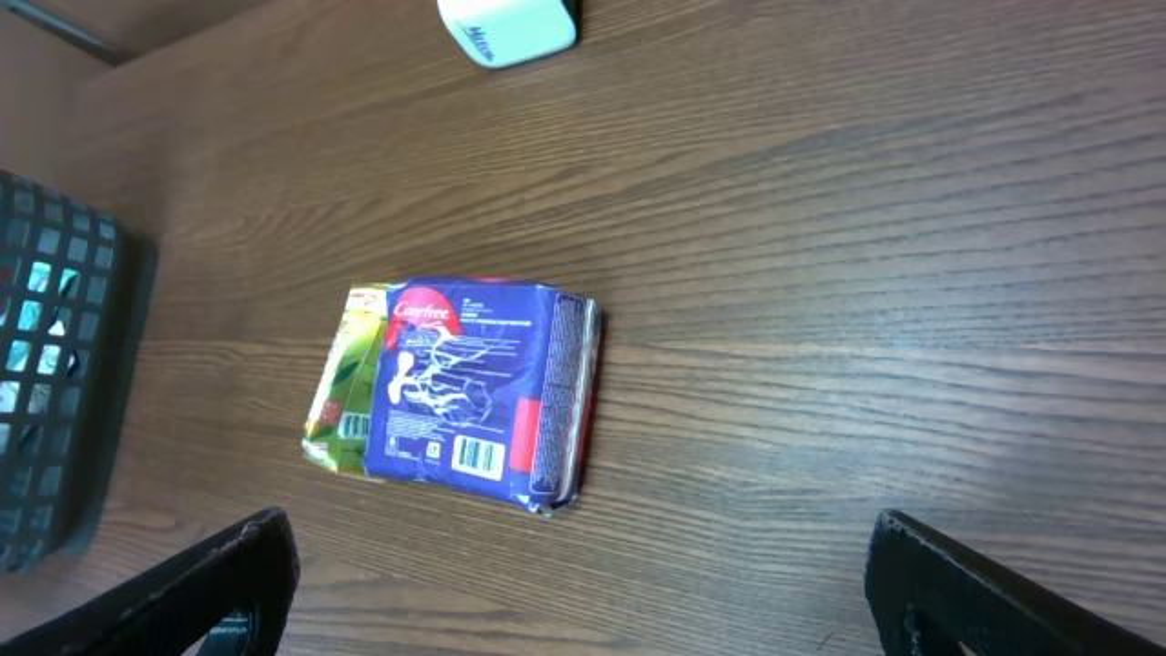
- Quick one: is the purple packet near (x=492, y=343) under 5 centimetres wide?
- No.
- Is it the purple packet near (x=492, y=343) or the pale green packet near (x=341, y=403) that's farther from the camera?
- The pale green packet.
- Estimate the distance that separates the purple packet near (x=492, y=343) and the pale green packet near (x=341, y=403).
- Just about 123 millimetres.
